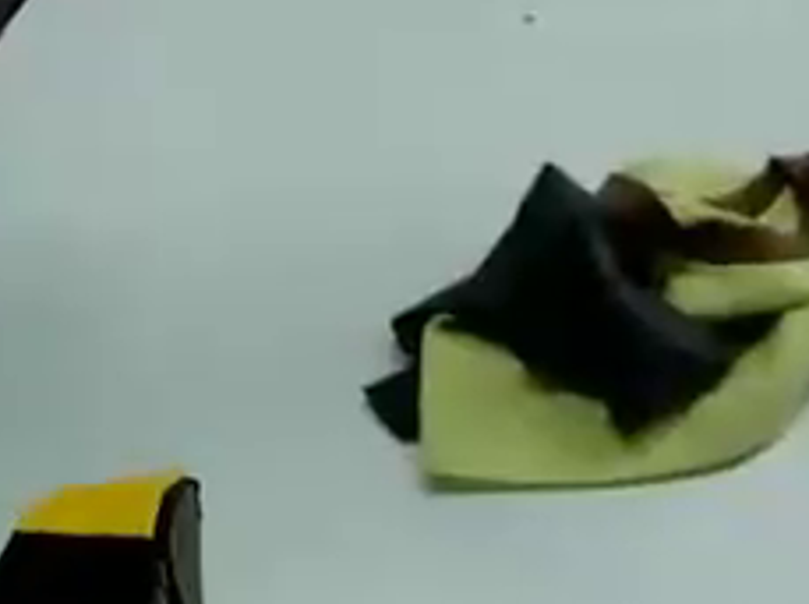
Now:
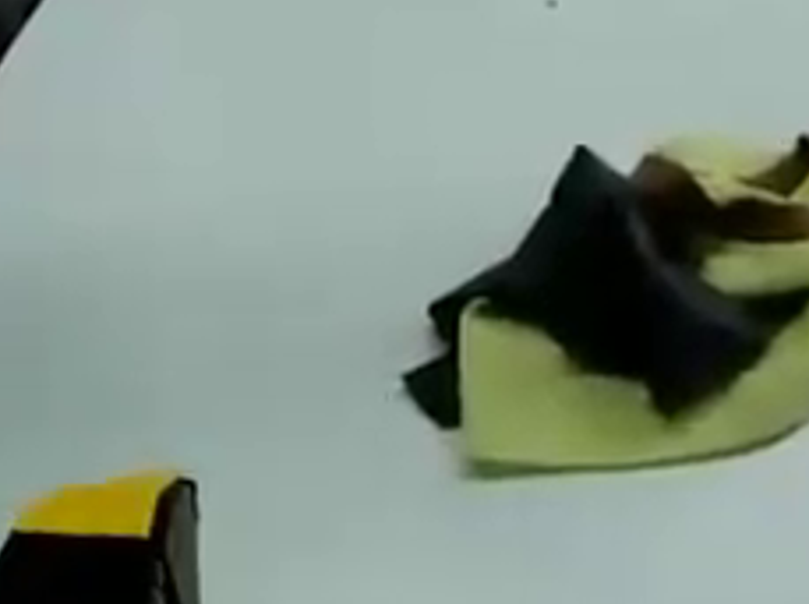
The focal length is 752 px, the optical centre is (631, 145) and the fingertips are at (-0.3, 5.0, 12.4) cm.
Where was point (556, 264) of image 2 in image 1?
[519, 282]
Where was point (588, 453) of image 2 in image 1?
[551, 471]
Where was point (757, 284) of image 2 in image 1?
[722, 306]
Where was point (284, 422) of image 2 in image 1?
[253, 430]
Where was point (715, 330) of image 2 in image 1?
[677, 351]
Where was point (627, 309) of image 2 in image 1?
[589, 328]
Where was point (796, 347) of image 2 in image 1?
[759, 370]
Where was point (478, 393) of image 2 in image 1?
[440, 409]
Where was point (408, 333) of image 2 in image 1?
[371, 347]
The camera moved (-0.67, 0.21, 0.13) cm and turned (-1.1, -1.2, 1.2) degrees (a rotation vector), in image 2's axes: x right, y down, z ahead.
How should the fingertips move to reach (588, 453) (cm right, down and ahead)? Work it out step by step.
Match in image 1: (551, 471)
Lens distortion: too large to triangulate
Estimated depth: about 26.0 cm
Right of the camera: about -1.6 cm
Down from the camera: about 11.3 cm
Offset = (right, down, depth) - fingertips = (-1.6, 11.3, 26.0) - (-0.3, 5.0, 12.4) = (-1.3, 6.3, 13.6) cm
Is that point where the fingertips would close? no
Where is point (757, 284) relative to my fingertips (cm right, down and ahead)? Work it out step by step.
Match in image 1: (722, 306)
Lens distortion: too large to triangulate
Estimated depth: about 31.0 cm
Right of the camera = (x - centre x) * depth / focal length = (757 - 631) * 31.0 / 752 = 5.2 cm
Down from the camera = (y - centre y) * depth / focal length = (284 - 145) * 31.0 / 752 = 5.7 cm
Offset = (right, down, depth) - fingertips = (5.2, 5.7, 31.0) - (-0.3, 5.0, 12.4) = (5.5, 0.7, 18.6) cm
Is that point where the fingertips would close? no
